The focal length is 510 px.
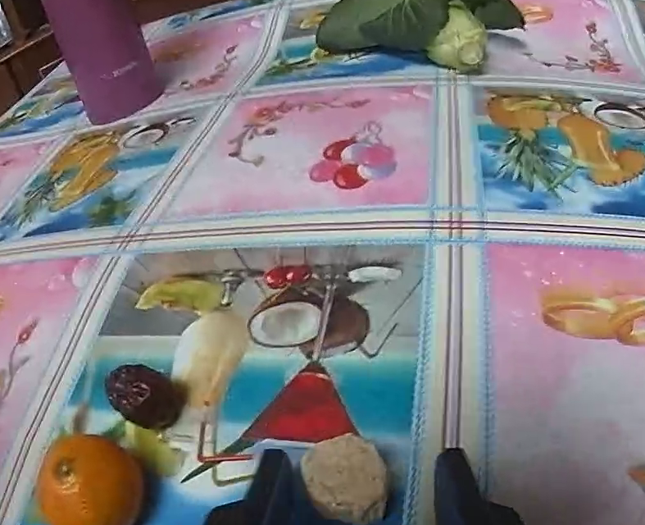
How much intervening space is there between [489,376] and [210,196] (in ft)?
0.515

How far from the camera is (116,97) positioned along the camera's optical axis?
34.2 cm

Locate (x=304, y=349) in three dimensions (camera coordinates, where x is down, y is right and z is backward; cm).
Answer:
(2.8, -0.6, -15.9)

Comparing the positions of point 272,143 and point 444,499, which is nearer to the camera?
point 444,499

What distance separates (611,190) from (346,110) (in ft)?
0.497

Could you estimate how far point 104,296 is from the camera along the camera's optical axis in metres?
0.200

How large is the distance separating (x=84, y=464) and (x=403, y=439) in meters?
0.087

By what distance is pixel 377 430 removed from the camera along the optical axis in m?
0.133

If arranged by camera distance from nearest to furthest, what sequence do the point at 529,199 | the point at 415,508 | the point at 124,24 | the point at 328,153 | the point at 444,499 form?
the point at 444,499 < the point at 415,508 < the point at 529,199 < the point at 328,153 < the point at 124,24

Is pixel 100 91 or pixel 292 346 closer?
pixel 292 346

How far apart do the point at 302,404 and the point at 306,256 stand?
6.4 cm

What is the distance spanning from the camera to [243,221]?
0.217 meters

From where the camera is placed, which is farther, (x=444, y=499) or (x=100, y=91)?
(x=100, y=91)

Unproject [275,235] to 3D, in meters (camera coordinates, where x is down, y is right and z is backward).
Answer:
(-0.011, -0.019, -0.205)

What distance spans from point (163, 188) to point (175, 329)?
105 millimetres

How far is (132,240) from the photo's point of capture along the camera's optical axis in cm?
22.5

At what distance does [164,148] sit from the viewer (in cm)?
29.3

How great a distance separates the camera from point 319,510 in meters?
0.112

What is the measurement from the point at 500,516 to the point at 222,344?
11.2cm

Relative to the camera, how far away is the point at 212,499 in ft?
0.416

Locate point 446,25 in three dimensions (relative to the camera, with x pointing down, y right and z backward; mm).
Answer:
(-151, 73, -285)

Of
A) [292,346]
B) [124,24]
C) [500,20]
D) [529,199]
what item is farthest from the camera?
[124,24]

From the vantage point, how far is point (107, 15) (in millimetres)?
306
